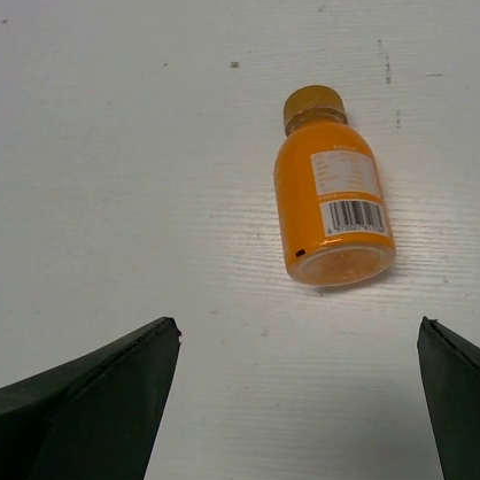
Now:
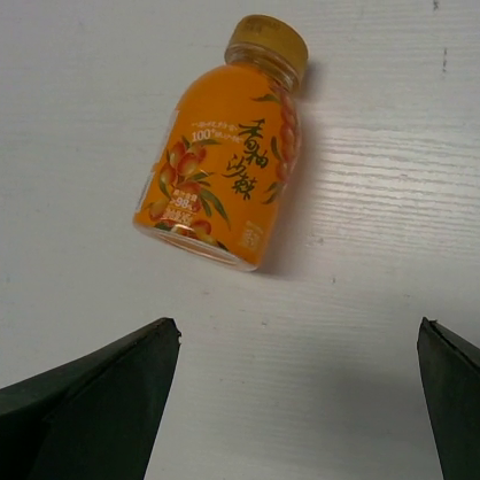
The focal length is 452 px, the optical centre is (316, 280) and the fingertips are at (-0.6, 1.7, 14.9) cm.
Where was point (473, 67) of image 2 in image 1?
[420, 123]
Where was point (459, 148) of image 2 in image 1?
[414, 184]
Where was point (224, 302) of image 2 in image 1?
[230, 319]
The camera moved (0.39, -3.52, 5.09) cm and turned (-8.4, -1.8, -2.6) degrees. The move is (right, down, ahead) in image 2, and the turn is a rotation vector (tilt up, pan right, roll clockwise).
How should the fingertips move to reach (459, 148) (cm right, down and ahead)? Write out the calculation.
In image 1: (414, 184)
Lens distortion: small
Corrected for the turn = (414, 184) rotated by (8.4, 1.8, 2.6) degrees = (440, 116)
Disparity in y = 116 − 148 = -32 px
Pixels from centre = 116 − 280 = -164 px
Depth = (focal length × move down − pixels from centre × move ahead) ÷ disparity = (452 × (-3.52) − (-164) × 5.09) ÷ (-32) = (-1591.04 − (-834.76)) ÷ (-32) = -756.28 ÷ (-32) = 23.6 cm
Right of the camera = (x − centre x) × depth ÷ focal length = (459 − 316) × 23.6 ÷ 452 = 7.5 cm
Down from the camera = (y − centre y) × depth ÷ focal length = (148 − 280) × 23.6 ÷ 452 = -6.9 cm
From the fingertips = (right, down, depth) − fingertips = (7.5, -6.9, 23.6) − (-0.6, 1.7, 14.9) = (8.1, -8.6, 8.7) cm
Between the fingers? no
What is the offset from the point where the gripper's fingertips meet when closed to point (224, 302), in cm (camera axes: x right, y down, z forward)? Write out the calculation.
In image 1: (230, 319)
Lens distortion: small
Corrected for the turn = (230, 319) rotated by (8.4, 1.8, 2.6) degrees = (245, 249)
Disparity in y = 249 − 302 = -53 px
Pixels from centre = 249 − 280 = -31 px
Depth = (focal length × move down − pixels from centre × move ahead) ÷ disparity = (452 × (-3.52) − (-31) × 5.09) ÷ (-53) = (-1591.04 − (-157.79)) ÷ (-53) = -1433.25 ÷ (-53) = 27.0 cm
Right of the camera = (x − centre x) × depth ÷ focal length = (224 − 316) × 27.0 ÷ 452 = -5.5 cm
Down from the camera = (y − centre y) × depth ÷ focal length = (302 − 280) × 27.0 ÷ 452 = 1.3 cm
From the fingertips = (right, down, depth) − fingertips = (-5.5, 1.3, 27.0) − (-0.6, 1.7, 14.9) = (-4.9, -0.4, 12.1) cm
Between the fingers? no
